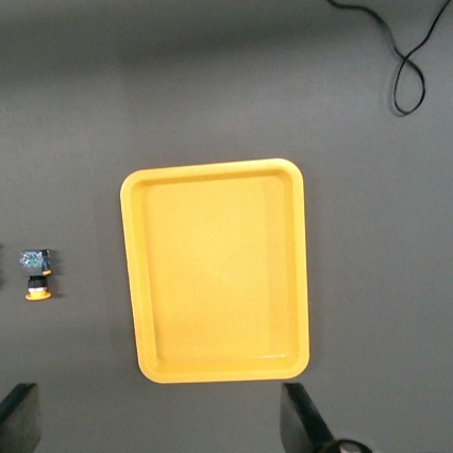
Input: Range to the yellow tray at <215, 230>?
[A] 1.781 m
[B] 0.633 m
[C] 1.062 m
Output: B
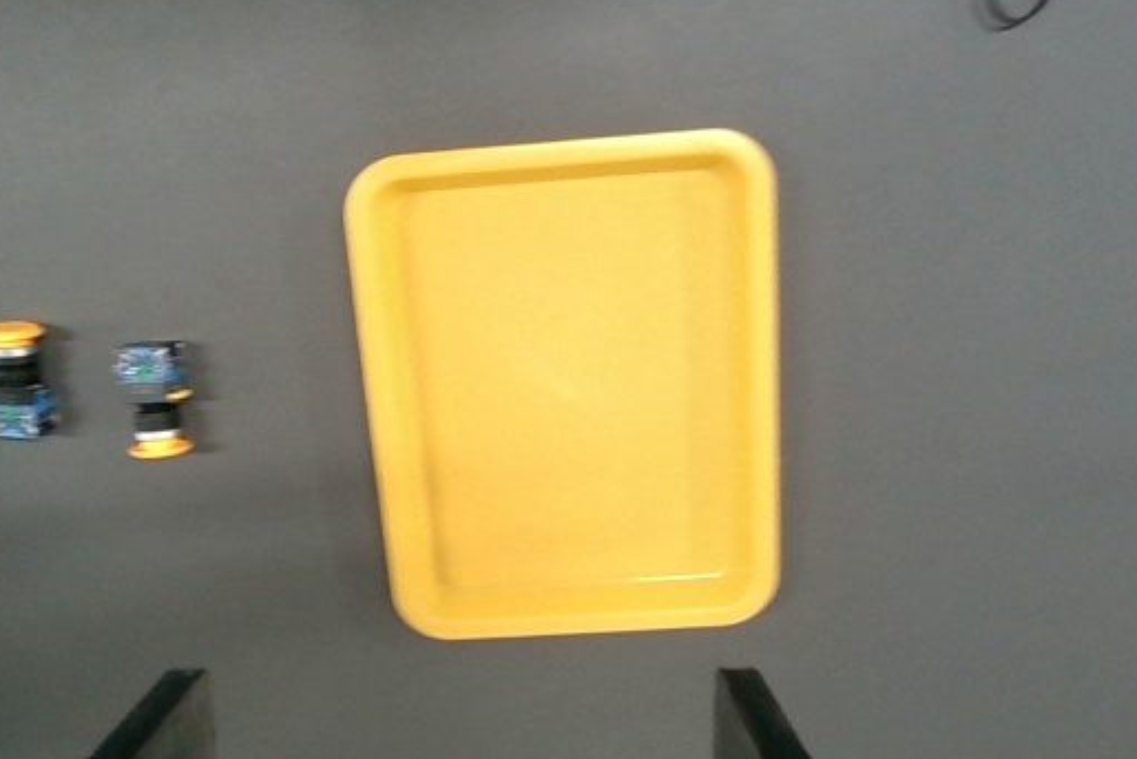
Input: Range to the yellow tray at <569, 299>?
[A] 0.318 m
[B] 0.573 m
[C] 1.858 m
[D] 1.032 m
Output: B
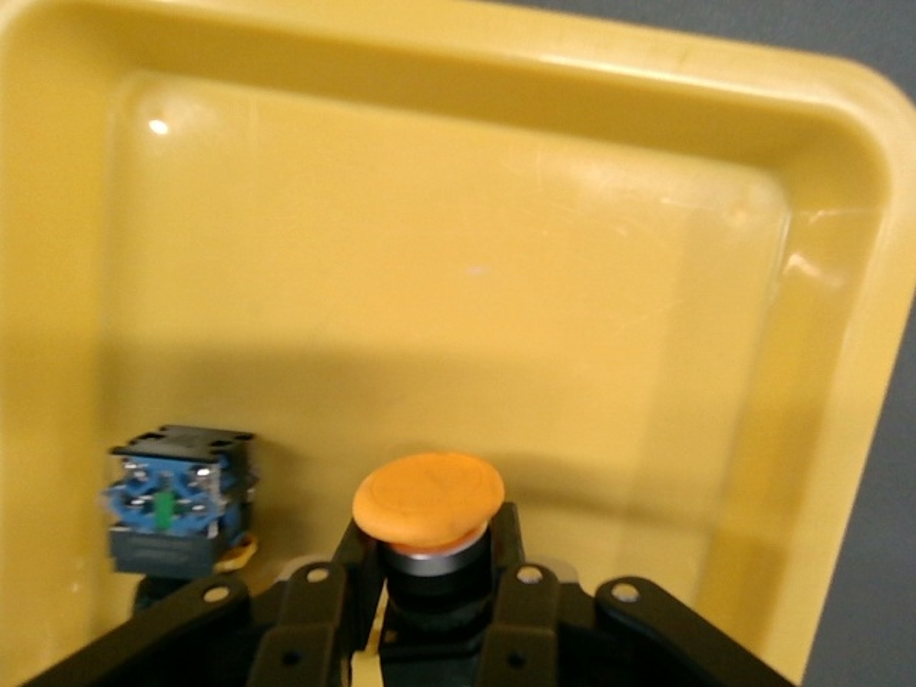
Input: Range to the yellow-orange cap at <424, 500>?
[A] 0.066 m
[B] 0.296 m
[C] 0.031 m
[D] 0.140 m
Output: D
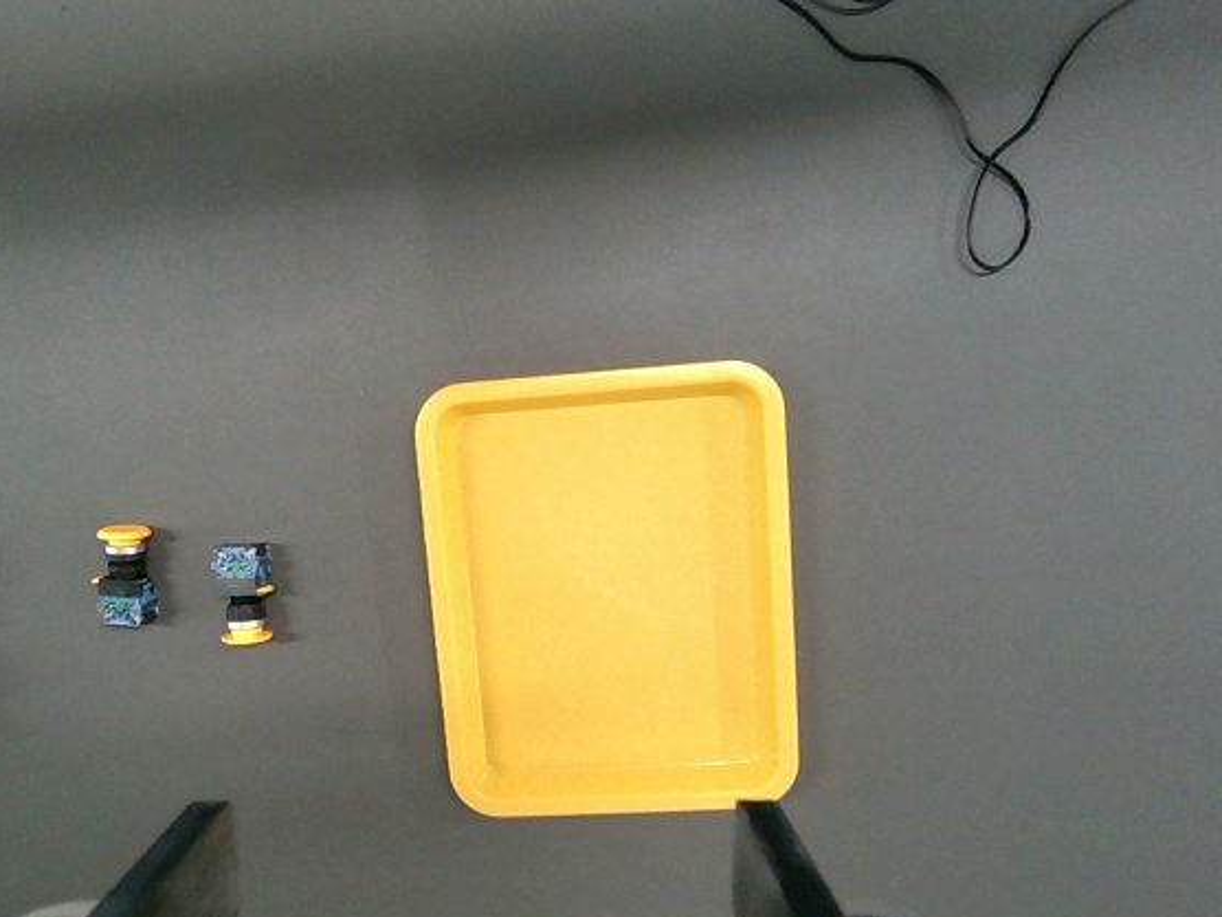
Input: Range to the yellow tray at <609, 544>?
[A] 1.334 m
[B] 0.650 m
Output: B
